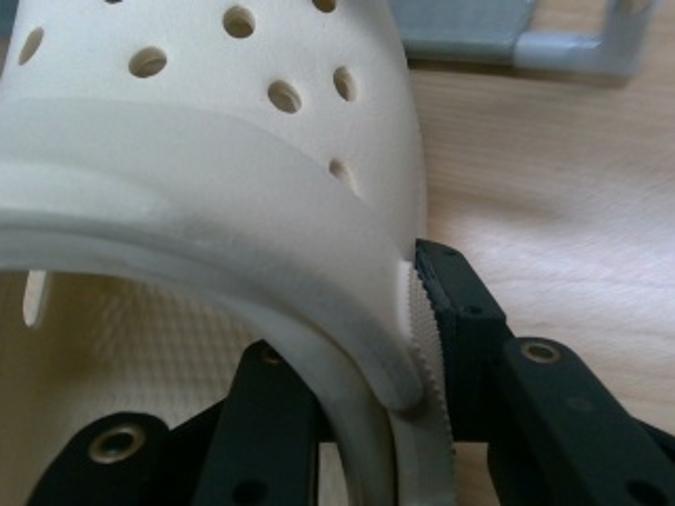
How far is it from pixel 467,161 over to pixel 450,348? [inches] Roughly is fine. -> It's about 4 in.
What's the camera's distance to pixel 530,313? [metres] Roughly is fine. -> Maybe 0.13 m.
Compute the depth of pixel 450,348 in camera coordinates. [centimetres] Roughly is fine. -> Roughly 8 cm.
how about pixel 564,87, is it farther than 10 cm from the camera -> yes
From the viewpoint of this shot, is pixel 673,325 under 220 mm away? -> yes
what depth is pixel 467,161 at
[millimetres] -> Close to 153 mm.
